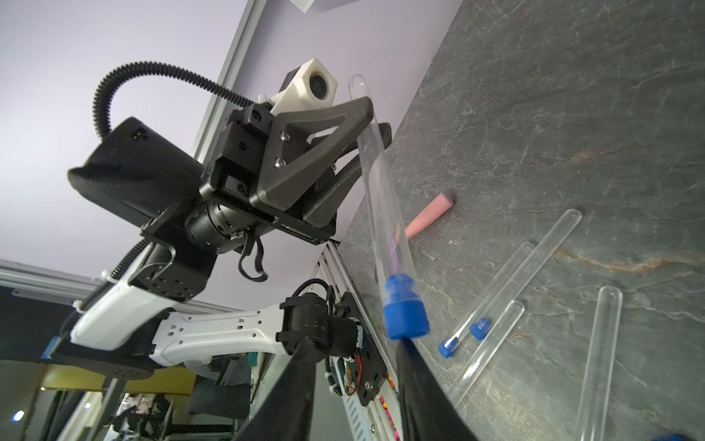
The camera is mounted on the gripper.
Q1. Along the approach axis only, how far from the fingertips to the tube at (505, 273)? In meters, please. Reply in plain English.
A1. Counting only the direction the gripper points, the tube at (505, 273) is ahead of the jaw tips by 0.159 m.

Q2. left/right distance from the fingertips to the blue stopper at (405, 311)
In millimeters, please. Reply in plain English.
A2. I need to move sideways to line up with the blue stopper at (405, 311), and the move is 18 mm to the right.

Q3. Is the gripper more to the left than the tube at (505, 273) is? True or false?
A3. True

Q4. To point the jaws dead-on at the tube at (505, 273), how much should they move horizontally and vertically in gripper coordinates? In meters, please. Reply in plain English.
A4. In gripper coordinates, pointing the fingers straight at the tube at (505, 273) calls for a shift of 0.167 m to the right and 0.091 m down.

